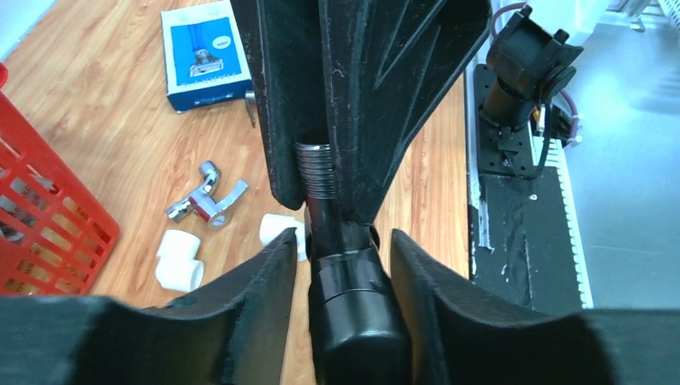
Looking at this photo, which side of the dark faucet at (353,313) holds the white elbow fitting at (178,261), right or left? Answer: left
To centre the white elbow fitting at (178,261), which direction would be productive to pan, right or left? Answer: left
